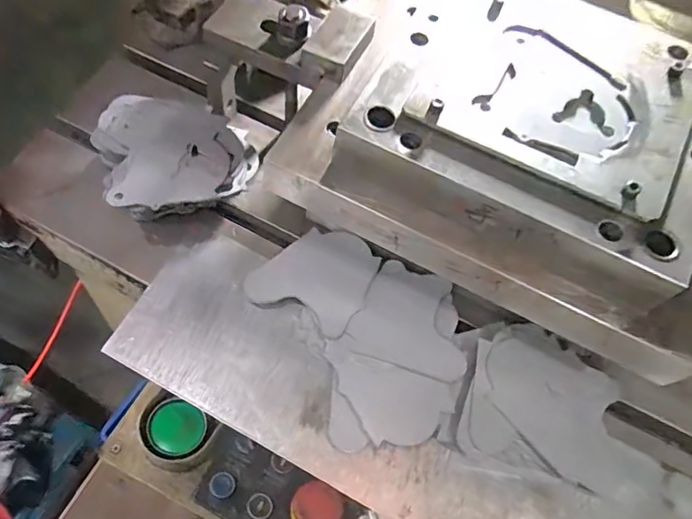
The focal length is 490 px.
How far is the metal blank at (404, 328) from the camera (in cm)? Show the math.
Opposite edges: (345, 328), (465, 368)
Actual size ≈ 14.6 cm
Size in the image = sqrt((465 - 345)^2 + (368 - 328)^2) = 126 px
Depth = focal length * actual size / size in the image = 490 * 14.6 / 126 = 56.8 cm
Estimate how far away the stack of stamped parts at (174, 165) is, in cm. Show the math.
Opposite edges: (97, 152), (258, 152)
Actual size ≈ 19.6 cm
Size in the image = 258 - 97 = 161 px
Depth = focal length * actual size / size in the image = 490 * 19.6 / 161 = 59.7 cm
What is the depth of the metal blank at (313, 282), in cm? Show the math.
Opposite edges: (255, 269), (355, 314)
Actual size ≈ 13.2 cm
Size in the image = sqrt((355 - 255)^2 + (314 - 269)^2) = 110 px
Depth = focal length * actual size / size in the image = 490 * 13.2 / 110 = 58.8 cm
